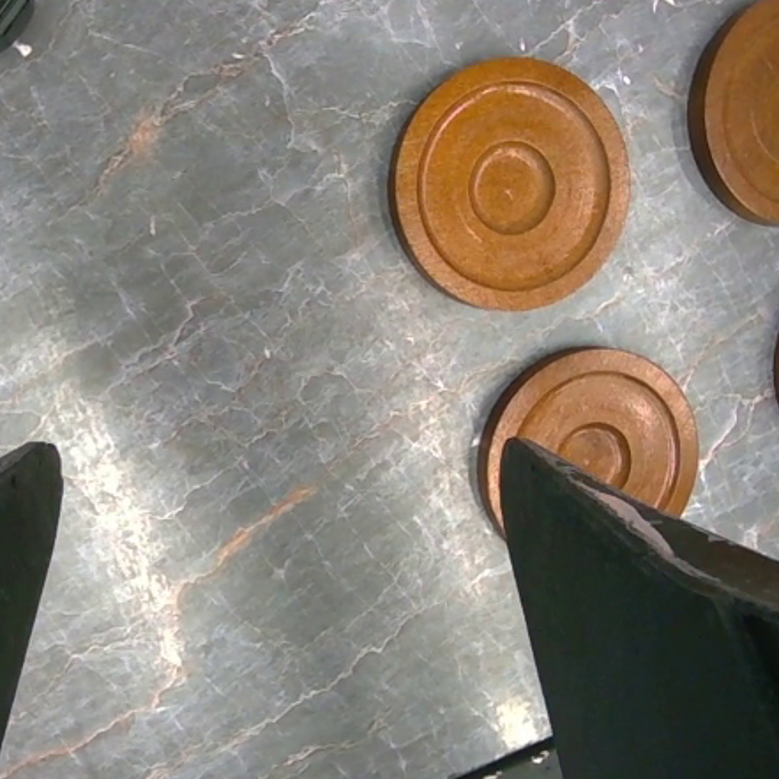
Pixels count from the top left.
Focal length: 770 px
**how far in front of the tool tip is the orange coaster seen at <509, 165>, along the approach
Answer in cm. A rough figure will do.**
20 centimeters

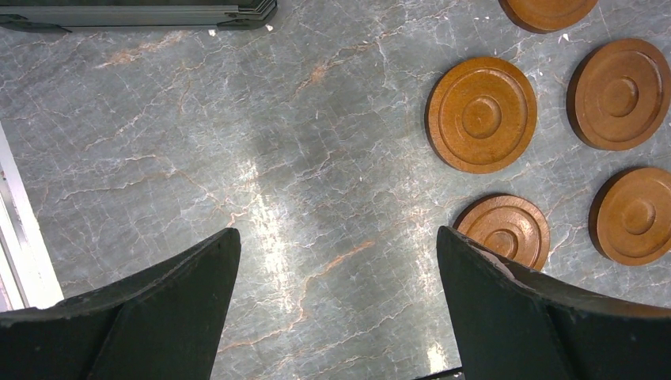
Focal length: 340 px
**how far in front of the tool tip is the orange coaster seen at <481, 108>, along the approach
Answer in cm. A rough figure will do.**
19 centimeters

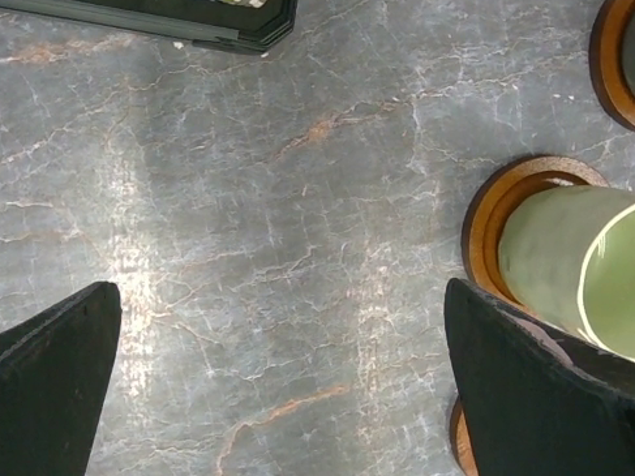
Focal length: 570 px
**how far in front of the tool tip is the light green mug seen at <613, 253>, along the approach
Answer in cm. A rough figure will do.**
13 centimeters

